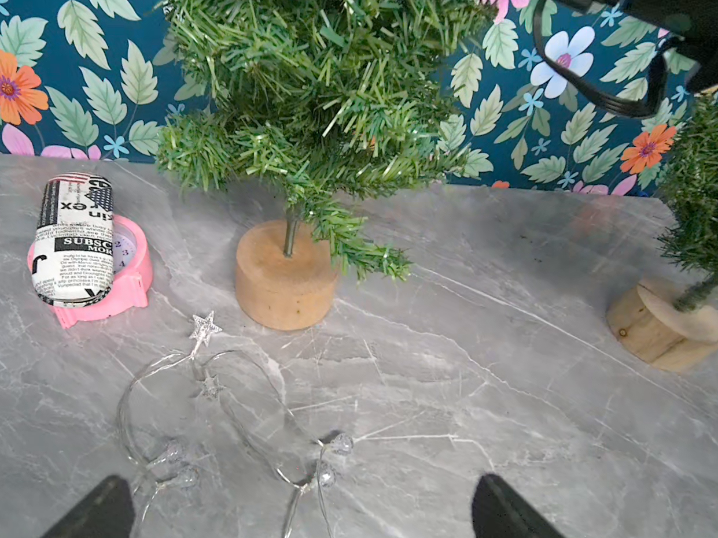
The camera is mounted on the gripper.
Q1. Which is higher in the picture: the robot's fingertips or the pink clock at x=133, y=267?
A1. The pink clock at x=133, y=267.

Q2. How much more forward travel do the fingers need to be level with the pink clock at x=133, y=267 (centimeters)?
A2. Roughly 27 cm.

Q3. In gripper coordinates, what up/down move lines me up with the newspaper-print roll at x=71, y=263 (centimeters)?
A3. Down 5 cm.

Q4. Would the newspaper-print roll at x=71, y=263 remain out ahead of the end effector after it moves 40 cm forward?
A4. No.

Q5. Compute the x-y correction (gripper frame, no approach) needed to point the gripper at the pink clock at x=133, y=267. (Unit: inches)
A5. Left 7 in, down 3 in.

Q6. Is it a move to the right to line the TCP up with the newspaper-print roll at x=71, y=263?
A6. No.

